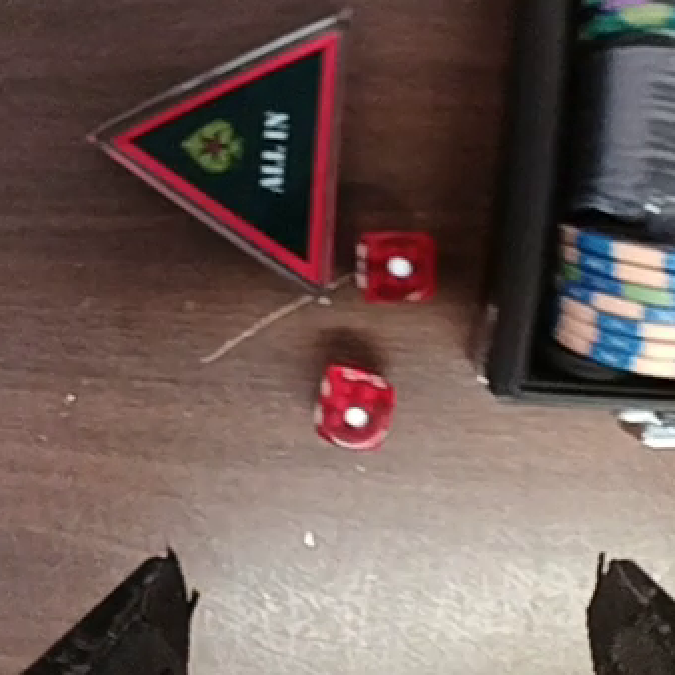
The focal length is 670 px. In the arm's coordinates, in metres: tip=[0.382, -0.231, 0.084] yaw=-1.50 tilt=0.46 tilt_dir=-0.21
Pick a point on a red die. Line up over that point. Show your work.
Red die: at (394, 260)
Going straight down, the gripper lands at: (350, 465)
Offset right in the image ≈ 0.009 m
Offset up in the image ≈ 0.053 m
Image right, in the arm's axes = (cos(yaw), sin(yaw)) = (cos(-1.50), sin(-1.50)) = (0.071, -0.997)
Image up, in the arm's axes = (-sin(yaw), cos(yaw)) = (0.997, 0.071)
Move = offset right × image right + offset up × image up = 0.009 × (0.071, -0.997) + 0.053 × (0.997, 0.071) = (0.053, -0.005) m
New position = tip + move = (0.382, -0.231) + (0.053, -0.005) = (0.435, -0.236) m
Distance to move = √(0.053² + (-0.005)²) = 0.053 m
Lined up to begin with (within 0.02 m)? 0.053 ≥ 0.02, so no
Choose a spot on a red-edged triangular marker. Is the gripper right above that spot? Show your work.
Red-edged triangular marker: at (238, 142)
Going straight down, the gripper lands at: (350, 465)
Offset right in the image ≈ -0.027 m
Offset up in the image ≈ 0.080 m
Image right, in the arm's axes = (cos(yaw), sin(yaw)) = (cos(-1.50), sin(-1.50)) = (0.071, -0.997)
Image up, in the arm's axes = (-sin(yaw), cos(yaw)) = (0.997, 0.071)
Move = offset right × image right + offset up × image up = -0.027 × (0.071, -0.997) + 0.080 × (0.997, 0.071) = (0.078, 0.033) m
New position = tip + move = (0.382, -0.231) + (0.078, 0.033) = (0.460, -0.198) m
Distance to move = √(0.078² + 0.033²) = 0.085 m
Lined up (within 0.02 m)? 0.085 ≥ 0.02, so no
